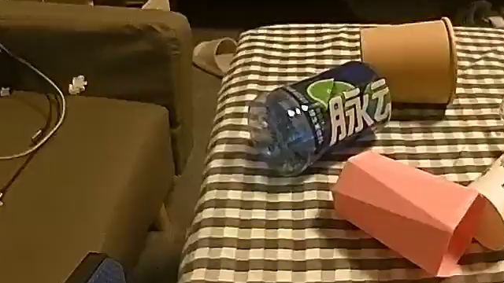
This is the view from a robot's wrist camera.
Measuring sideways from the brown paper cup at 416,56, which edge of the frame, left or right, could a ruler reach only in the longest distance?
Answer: left
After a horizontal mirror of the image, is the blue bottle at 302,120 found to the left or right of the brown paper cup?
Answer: right
